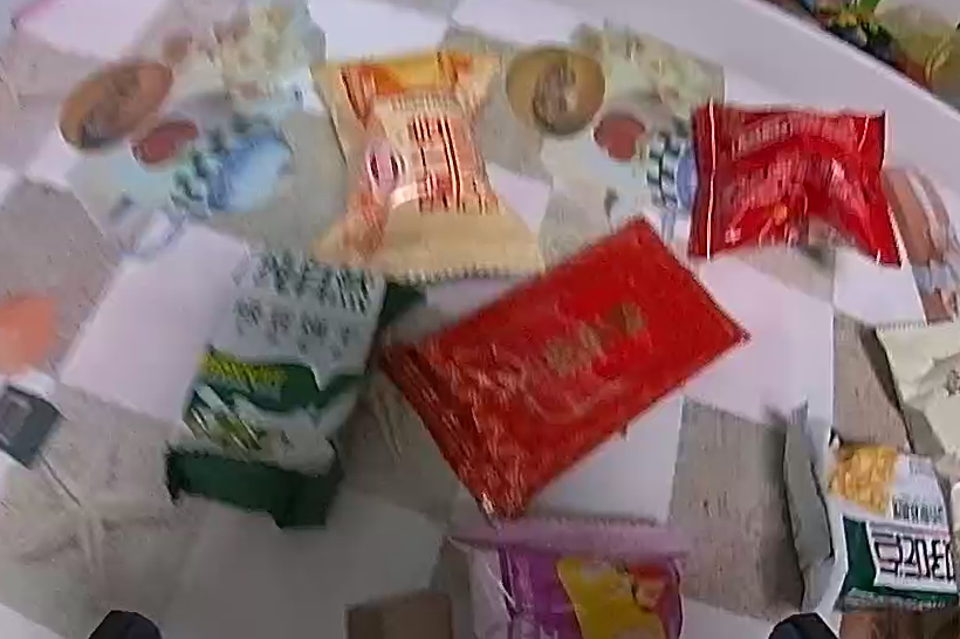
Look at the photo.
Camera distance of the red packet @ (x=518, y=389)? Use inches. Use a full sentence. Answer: The distance from the camera to the red packet @ (x=518, y=389) is 8.1 in.
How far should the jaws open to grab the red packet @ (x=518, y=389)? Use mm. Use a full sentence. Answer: The width of the red packet @ (x=518, y=389) is 54 mm.
